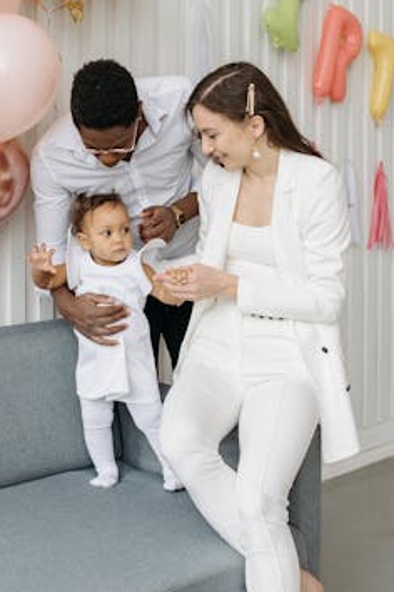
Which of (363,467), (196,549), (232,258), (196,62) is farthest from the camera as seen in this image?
(363,467)

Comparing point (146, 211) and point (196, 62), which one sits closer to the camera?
point (146, 211)

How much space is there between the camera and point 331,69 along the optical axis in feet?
12.8

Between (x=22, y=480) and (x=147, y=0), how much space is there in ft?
5.35

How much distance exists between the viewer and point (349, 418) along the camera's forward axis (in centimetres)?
244

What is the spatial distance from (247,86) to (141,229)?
0.52m

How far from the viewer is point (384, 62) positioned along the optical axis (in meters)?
4.14

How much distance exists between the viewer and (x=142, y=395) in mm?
2610

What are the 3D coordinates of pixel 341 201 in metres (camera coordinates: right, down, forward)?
(0.35, -0.23, 2.47)

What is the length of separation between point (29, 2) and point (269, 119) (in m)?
0.89

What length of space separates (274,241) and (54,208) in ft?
2.03

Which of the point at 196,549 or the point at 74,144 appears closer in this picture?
the point at 196,549

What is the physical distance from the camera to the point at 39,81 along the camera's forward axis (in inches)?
96.9

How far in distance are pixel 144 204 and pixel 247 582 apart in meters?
1.12

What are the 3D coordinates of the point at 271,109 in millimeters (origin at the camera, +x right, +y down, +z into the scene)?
(185, -466, 2523)

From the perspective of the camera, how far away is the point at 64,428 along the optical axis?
262cm

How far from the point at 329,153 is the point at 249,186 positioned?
1542 millimetres

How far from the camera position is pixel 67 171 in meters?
2.67

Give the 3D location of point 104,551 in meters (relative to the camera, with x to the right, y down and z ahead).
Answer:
(-0.19, 0.53, 2.13)

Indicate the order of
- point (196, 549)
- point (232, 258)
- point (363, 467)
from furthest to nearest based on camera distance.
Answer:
1. point (363, 467)
2. point (232, 258)
3. point (196, 549)

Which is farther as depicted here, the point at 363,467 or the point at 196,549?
the point at 363,467

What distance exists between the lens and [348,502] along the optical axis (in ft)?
12.6

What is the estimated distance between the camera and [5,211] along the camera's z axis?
8.91 feet
